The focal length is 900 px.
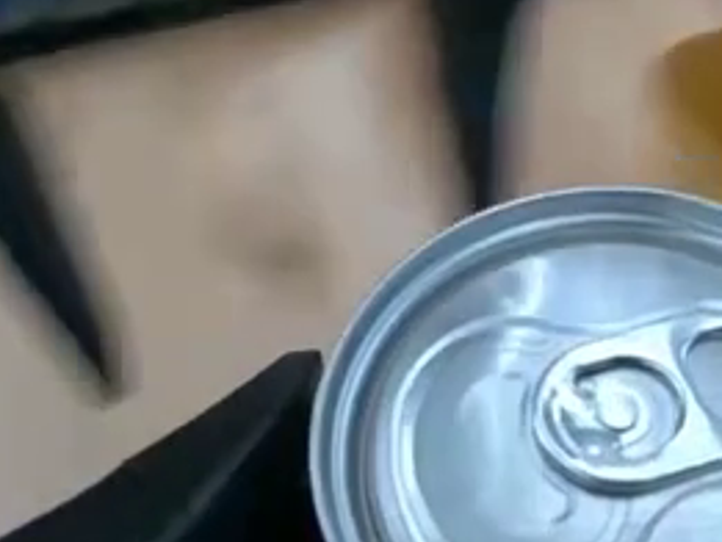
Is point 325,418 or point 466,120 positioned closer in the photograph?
point 325,418

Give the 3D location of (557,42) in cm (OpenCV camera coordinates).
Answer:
(10.0, -11.5, 44.2)

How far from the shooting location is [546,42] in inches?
17.46

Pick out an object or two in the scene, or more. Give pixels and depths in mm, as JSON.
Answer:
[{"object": "red soda can", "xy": [623, 452], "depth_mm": 79}]

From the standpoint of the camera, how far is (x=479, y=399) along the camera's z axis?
8.5cm

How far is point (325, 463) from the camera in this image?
0.083 m

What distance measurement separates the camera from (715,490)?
0.249 feet

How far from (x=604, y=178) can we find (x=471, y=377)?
300mm

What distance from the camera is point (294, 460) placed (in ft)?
0.287

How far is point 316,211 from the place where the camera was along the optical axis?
38.0cm

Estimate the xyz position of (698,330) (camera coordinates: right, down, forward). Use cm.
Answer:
(3.3, 0.6, 8.5)

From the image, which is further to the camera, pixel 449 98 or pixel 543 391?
pixel 449 98

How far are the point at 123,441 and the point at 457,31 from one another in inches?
7.62

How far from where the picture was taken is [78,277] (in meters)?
0.178

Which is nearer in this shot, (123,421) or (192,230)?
(123,421)

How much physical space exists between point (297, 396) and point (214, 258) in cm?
28.2

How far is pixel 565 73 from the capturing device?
42.4 centimetres
